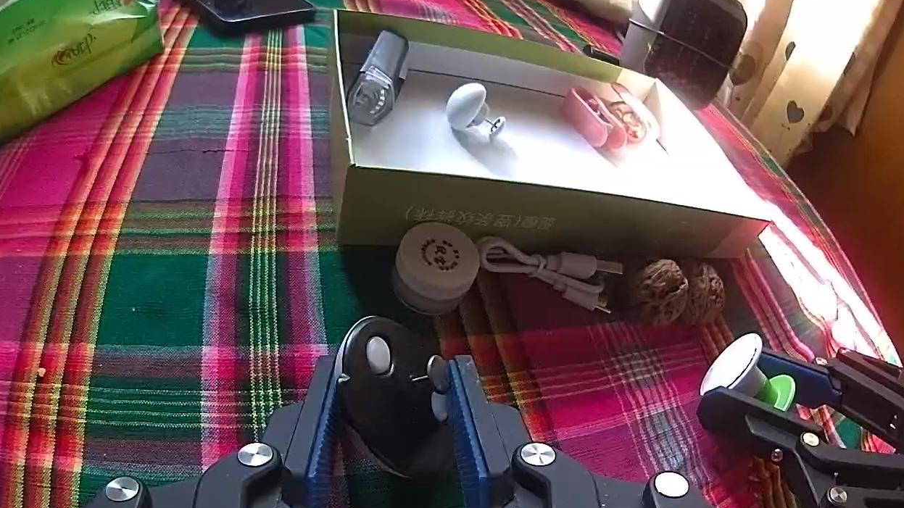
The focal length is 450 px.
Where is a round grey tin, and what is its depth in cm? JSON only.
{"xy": [435, 267], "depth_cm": 14.1}
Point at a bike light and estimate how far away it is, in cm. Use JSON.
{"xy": [377, 86], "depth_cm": 19.2}
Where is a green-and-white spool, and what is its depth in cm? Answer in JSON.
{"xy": [750, 380], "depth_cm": 12.5}
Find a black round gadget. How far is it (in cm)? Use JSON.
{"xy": [395, 409], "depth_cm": 10.5}
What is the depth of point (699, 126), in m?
0.241
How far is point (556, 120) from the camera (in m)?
0.259
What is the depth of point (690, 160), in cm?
25.3
